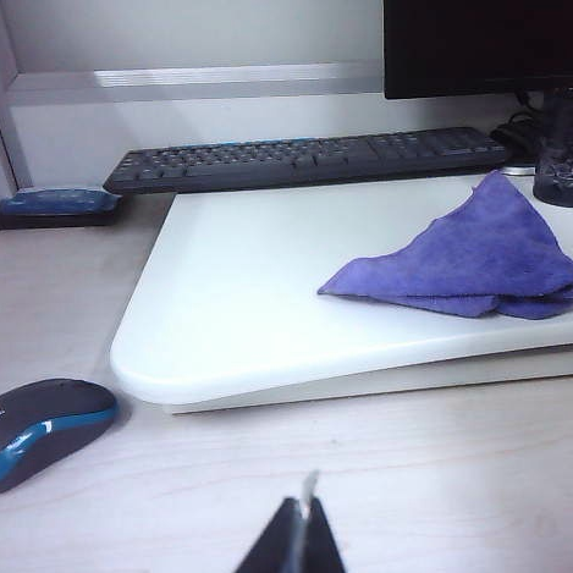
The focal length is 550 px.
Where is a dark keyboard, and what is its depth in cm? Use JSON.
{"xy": [297, 161], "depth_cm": 62.5}
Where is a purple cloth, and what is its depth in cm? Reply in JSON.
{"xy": [488, 257], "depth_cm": 37.7}
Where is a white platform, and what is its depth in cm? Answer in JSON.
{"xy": [227, 323], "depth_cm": 37.4}
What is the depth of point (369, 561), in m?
0.282
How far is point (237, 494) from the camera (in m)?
0.318
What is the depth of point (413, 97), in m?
0.631
